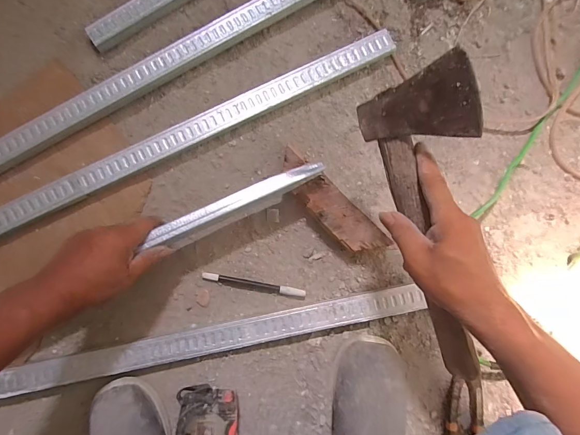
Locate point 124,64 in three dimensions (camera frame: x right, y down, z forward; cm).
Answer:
(-23.9, -22.0, 45.5)

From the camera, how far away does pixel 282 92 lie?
0.469 metres

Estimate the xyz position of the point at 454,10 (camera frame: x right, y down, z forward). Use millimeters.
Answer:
(246, -315, 519)

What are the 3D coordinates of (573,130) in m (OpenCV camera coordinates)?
(0.431, -0.135, 0.549)

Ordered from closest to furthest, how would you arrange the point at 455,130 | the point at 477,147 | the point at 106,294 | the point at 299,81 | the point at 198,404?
1. the point at 455,130
2. the point at 106,294
3. the point at 198,404
4. the point at 299,81
5. the point at 477,147

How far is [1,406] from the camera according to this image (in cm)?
42.9

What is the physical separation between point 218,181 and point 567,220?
52.7 cm

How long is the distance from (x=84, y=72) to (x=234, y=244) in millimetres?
322

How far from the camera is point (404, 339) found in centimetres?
49.4

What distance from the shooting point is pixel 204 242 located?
1.527ft

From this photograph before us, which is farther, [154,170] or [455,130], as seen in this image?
[154,170]

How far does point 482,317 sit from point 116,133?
0.480 m

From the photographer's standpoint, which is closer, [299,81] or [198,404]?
[198,404]

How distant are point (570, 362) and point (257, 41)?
499 mm

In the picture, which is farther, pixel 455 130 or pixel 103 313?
pixel 103 313

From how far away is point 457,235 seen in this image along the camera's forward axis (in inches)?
12.06

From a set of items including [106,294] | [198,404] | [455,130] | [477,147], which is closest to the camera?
[455,130]

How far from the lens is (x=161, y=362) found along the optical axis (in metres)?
0.432

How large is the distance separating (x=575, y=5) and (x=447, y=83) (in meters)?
0.458

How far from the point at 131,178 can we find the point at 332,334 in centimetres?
35.6

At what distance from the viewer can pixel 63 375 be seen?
421mm

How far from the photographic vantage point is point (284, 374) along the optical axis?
1.555 ft

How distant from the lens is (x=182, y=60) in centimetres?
44.1
